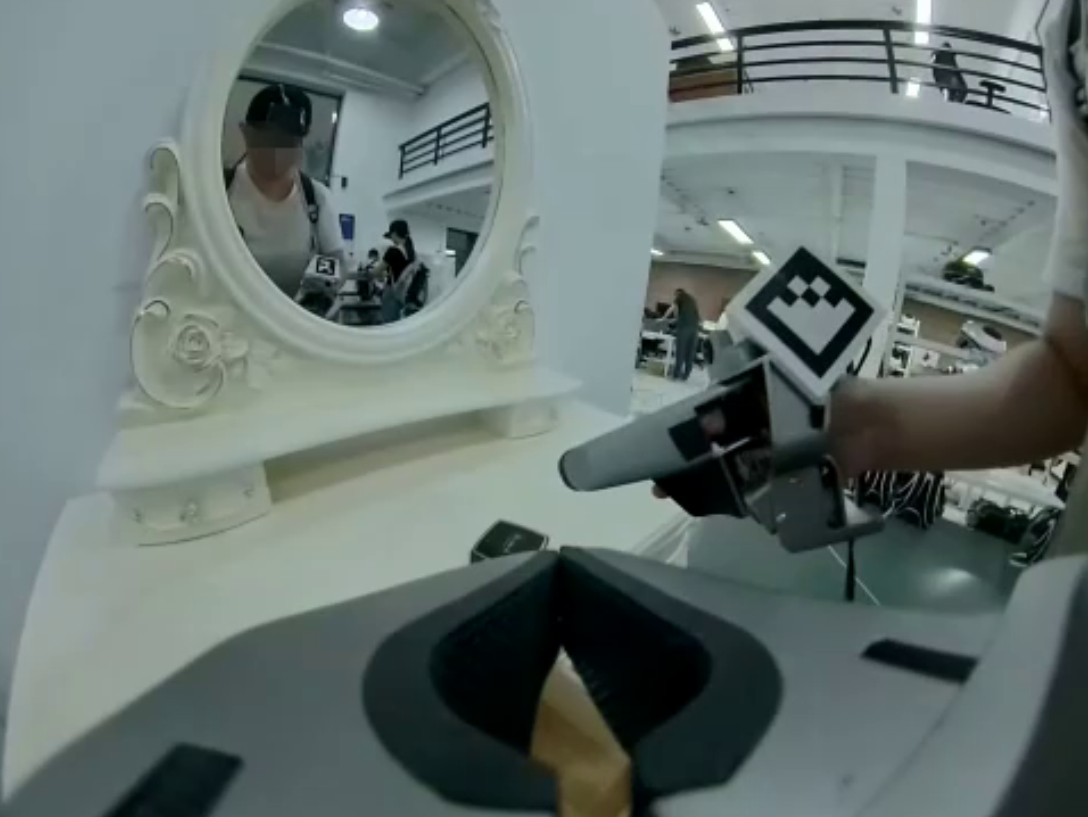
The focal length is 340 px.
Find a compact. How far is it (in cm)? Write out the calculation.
Position in the image: (506, 540)
Endpoints: (473, 544), (536, 532)
Apparent size = sqrt((536 - 473)^2 + (544 - 532)^2) = 64 px
True size: about 6.6 cm
Depth = focal length * true size / apparent size = 340 * 6.6 / 64 = 35.1 cm
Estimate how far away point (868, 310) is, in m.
0.137
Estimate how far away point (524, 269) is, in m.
0.672
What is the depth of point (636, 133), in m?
0.875
